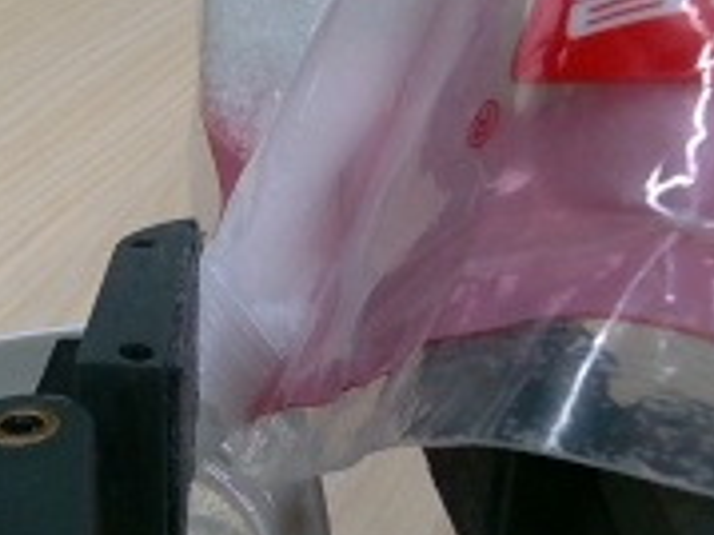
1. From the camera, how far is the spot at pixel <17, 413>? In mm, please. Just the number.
75
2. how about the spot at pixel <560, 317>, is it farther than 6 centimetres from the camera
yep
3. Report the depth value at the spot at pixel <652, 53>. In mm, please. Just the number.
75
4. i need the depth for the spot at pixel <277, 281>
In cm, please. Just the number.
11.3
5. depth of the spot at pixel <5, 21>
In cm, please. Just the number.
44.7
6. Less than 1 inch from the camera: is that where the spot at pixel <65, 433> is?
nope
